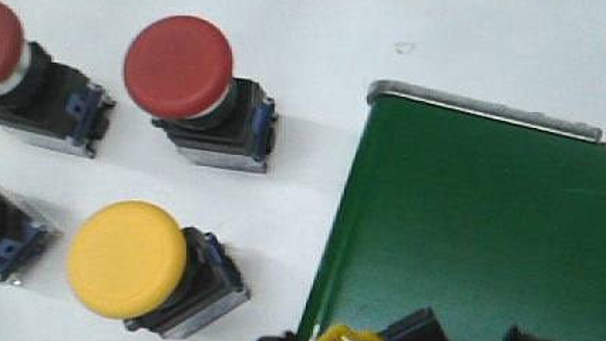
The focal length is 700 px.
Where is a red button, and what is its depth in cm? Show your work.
Position in the image: (179, 58)
Edge pixels: (124, 67), (232, 67)
Span in pixels = 232 − 124 = 108 px
True span ≈ 3.7 cm
Distance from the camera = focal length × true span ÷ span in pixels = 700 × 3.7 ÷ 108 = 24.0 cm
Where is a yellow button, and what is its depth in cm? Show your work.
Position in the image: (128, 250)
Edge pixels: (83, 303), (169, 216)
Span in pixels = √((169 − 83)² + (303 − 216)²) = 122 px
True span ≈ 3.8 cm
Distance from the camera = focal length × true span ÷ span in pixels = 700 × 3.8 ÷ 122 = 21.8 cm
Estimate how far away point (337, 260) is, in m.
0.228
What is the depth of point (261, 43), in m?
0.324
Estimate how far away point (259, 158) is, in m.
0.293
